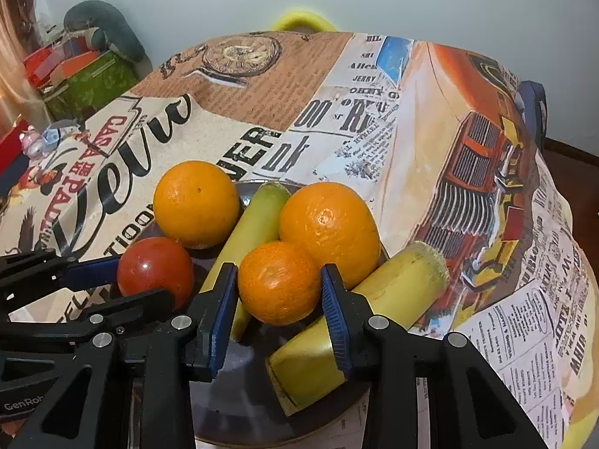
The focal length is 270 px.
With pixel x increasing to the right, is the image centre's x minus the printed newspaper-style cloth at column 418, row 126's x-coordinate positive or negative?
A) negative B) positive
A

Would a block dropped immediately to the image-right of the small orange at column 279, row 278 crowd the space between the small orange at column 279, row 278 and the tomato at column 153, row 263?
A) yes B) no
B

